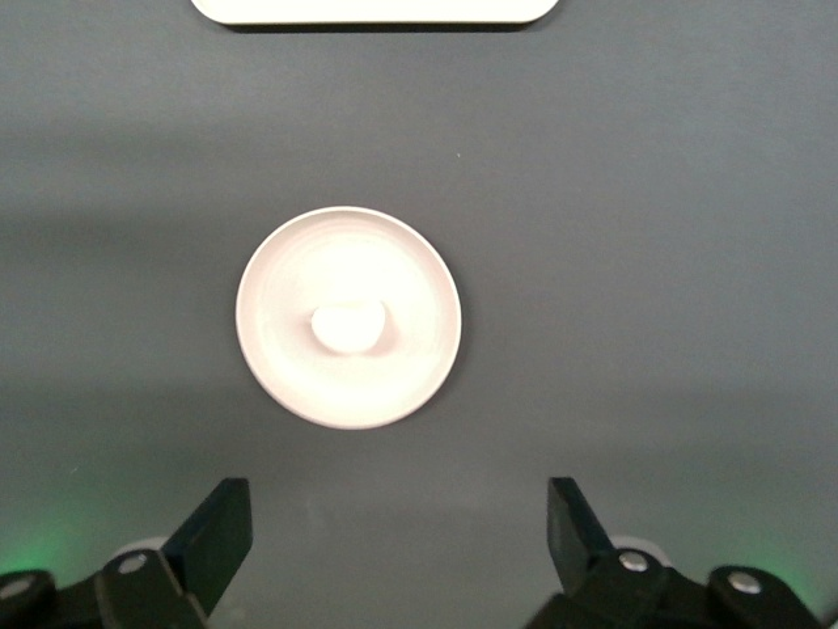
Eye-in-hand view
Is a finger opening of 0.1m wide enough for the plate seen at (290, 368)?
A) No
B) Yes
A) No

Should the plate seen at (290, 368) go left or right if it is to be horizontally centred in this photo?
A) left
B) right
B) right

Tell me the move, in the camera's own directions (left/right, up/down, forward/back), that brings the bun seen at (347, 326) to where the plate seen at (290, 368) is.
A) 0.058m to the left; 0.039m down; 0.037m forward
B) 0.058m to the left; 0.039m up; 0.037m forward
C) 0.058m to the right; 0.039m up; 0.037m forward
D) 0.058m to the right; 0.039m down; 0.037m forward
A) 0.058m to the left; 0.039m down; 0.037m forward

